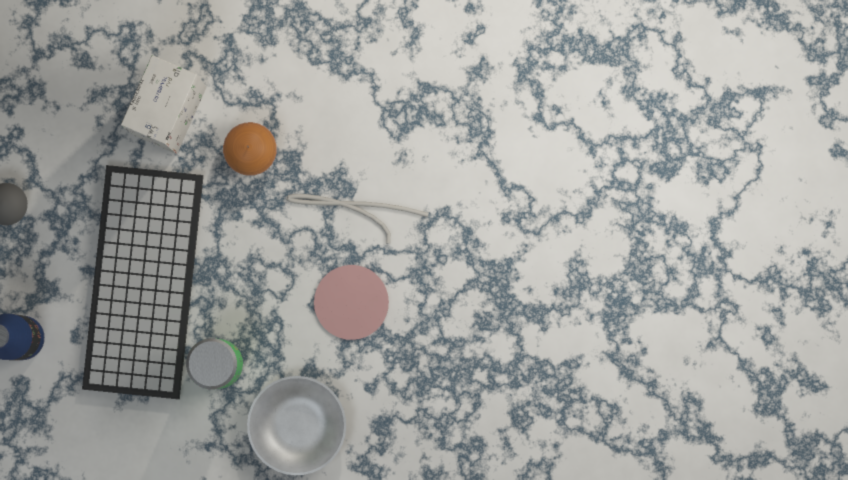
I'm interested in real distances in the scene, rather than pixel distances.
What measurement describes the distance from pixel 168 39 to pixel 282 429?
0.545m

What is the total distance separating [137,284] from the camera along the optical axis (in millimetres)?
3614

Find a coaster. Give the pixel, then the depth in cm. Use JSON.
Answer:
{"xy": [351, 302], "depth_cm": 362.6}

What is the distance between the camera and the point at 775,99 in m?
3.643

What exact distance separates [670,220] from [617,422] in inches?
10.99

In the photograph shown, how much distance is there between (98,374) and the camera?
11.840ft

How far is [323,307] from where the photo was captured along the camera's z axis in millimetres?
3626

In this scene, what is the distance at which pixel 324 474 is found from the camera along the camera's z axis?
362.0 cm

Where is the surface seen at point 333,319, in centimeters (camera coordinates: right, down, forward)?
(-12.1, 10.6, 362.5)

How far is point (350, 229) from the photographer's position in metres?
3.635

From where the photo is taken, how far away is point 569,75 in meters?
3.644

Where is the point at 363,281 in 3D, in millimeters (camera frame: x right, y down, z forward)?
(-81, 55, 3627)

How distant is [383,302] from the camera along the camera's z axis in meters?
3.626

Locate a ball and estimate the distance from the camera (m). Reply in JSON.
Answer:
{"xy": [12, 204], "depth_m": 3.582}

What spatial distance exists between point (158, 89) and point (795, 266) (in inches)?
34.67

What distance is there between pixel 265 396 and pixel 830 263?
77.5cm
